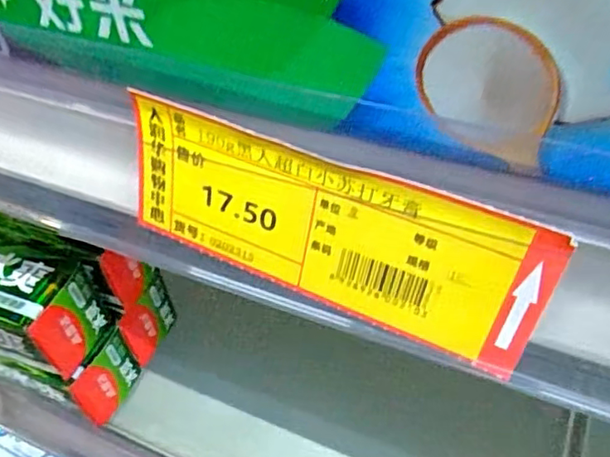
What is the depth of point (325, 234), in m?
0.131
